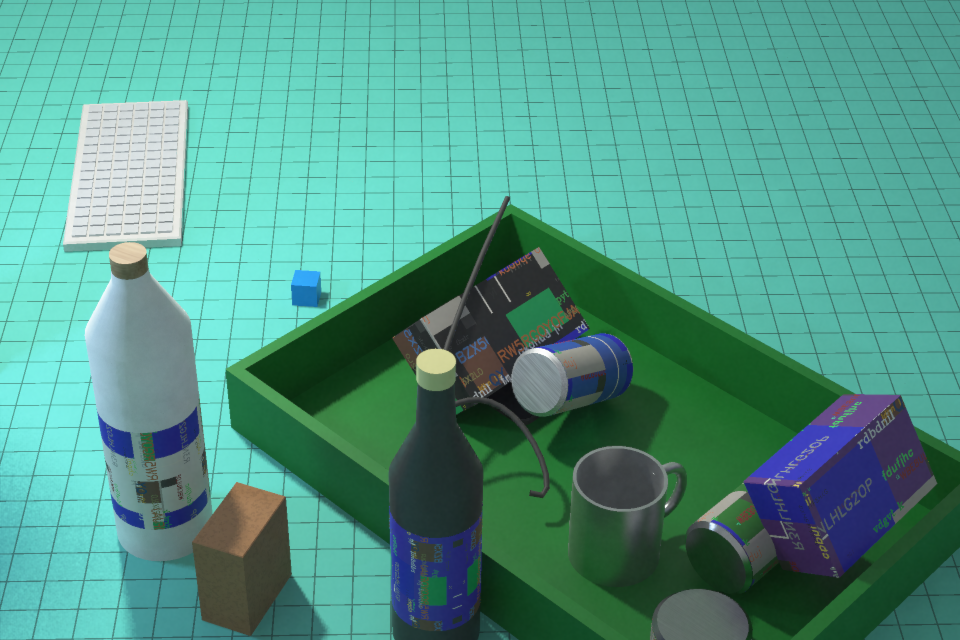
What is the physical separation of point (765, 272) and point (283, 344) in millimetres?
566

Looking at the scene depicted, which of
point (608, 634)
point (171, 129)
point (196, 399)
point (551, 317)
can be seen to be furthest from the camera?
point (171, 129)

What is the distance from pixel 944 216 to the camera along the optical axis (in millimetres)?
1984

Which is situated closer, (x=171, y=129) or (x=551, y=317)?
(x=551, y=317)

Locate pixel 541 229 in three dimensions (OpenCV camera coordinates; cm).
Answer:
(6.6, -9.7, 182.0)

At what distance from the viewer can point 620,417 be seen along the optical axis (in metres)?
1.691

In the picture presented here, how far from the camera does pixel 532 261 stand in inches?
67.52

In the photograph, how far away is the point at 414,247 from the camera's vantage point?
1.919 metres

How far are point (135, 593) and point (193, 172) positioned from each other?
678 mm

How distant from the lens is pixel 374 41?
2.292 m

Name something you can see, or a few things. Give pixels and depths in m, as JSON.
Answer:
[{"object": "box", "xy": [242, 558], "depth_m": 1.404}, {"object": "bottle", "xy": [148, 411], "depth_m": 1.422}]

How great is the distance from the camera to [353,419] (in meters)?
1.683

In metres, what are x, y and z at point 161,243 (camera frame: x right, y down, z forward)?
(-0.358, -0.086, 1.906)

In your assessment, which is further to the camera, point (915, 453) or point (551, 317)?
point (551, 317)

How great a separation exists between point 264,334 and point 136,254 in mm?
427

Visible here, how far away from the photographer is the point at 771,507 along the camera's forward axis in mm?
1456

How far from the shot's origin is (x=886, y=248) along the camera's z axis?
193.2 centimetres

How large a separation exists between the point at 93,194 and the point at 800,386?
85.1cm
